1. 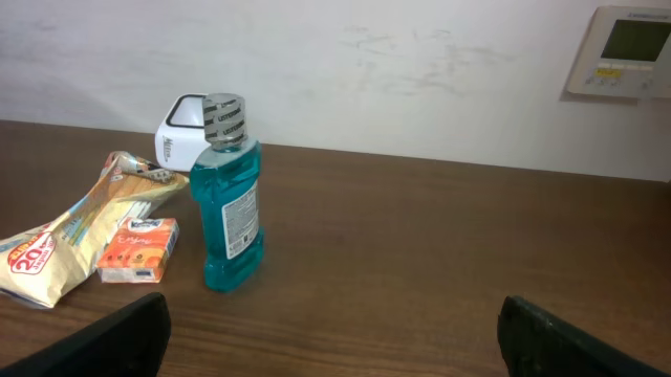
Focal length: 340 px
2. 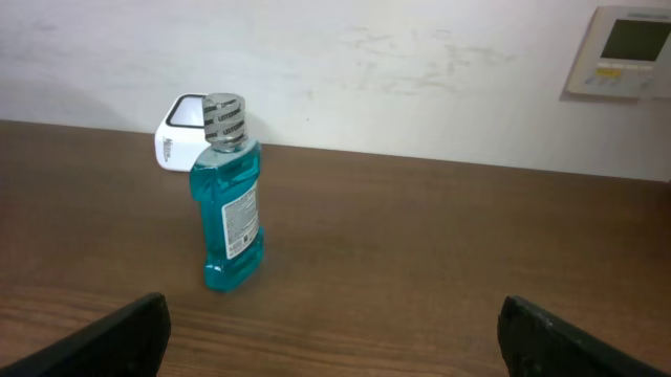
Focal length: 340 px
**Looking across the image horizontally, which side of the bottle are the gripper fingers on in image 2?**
right

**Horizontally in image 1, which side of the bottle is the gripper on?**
right

